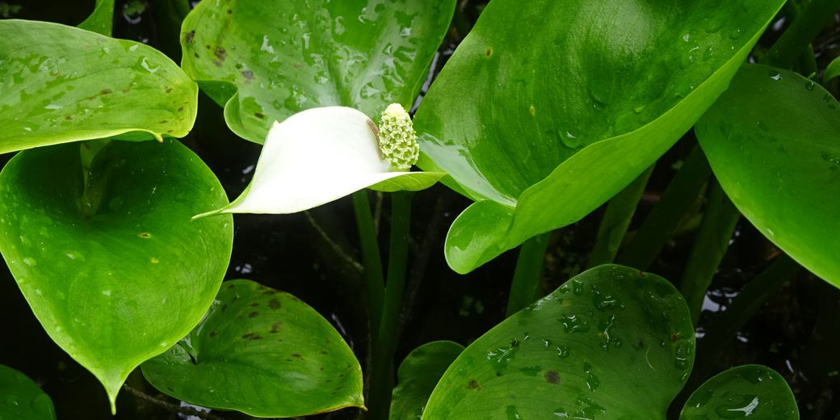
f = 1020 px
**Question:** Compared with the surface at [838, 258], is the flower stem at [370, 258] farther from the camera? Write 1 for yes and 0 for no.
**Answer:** 1

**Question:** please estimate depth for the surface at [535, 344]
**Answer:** It's 24.2 centimeters away.

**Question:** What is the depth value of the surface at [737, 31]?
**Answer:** 23.0 centimeters.

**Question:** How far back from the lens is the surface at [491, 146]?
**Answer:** Roughly 25.3 centimeters from the viewpoint.

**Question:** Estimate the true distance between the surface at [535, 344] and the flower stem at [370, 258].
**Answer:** It's about 7.2 centimeters.

